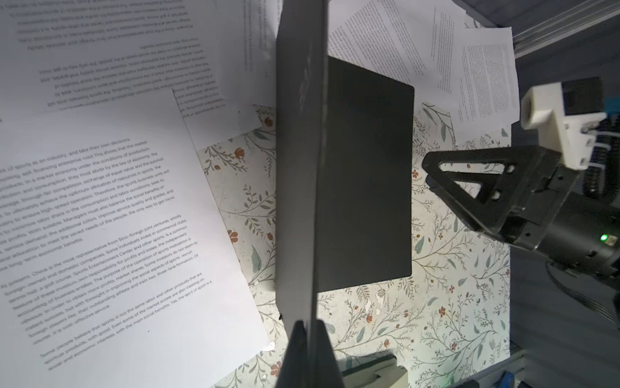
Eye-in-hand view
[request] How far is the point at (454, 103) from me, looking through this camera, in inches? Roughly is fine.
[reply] 19 in.
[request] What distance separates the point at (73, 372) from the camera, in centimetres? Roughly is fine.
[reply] 21 cm.
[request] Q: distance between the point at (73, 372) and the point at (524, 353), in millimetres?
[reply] 868 mm.
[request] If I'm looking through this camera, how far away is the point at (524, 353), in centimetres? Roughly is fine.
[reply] 60 cm.
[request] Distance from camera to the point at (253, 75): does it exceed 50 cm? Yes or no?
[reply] No.
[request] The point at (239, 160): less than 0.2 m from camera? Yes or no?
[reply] No.
